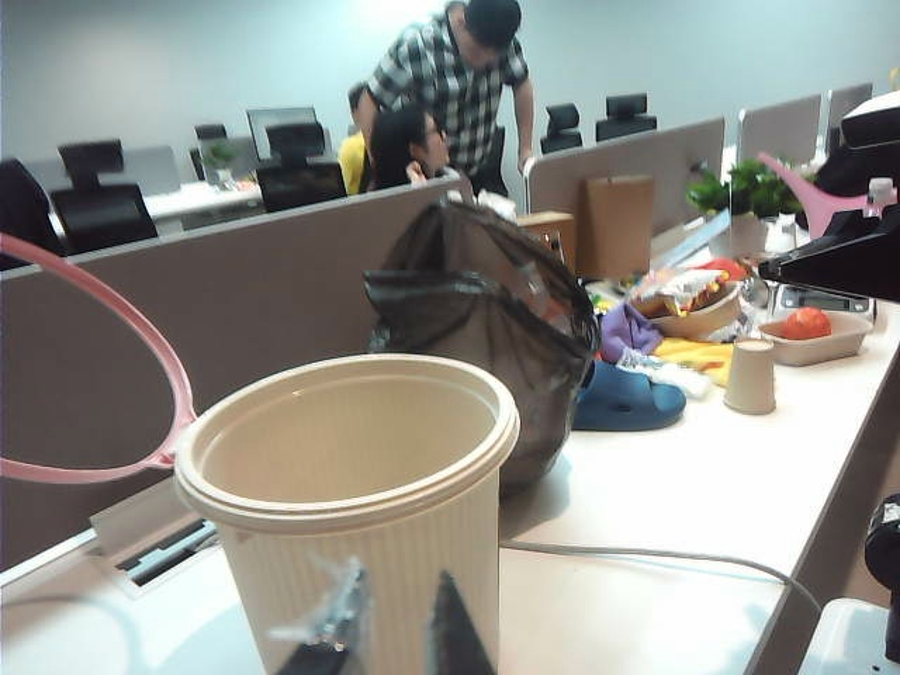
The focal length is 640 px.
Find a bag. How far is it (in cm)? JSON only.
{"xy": [478, 324], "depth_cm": 62.3}
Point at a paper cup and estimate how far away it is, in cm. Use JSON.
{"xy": [750, 378], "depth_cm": 94.0}
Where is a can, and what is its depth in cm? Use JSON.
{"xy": [281, 561], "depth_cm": 40.0}
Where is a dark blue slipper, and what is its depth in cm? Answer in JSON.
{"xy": [629, 398], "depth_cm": 94.7}
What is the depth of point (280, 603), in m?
0.421
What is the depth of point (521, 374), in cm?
65.2
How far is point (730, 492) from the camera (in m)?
0.777
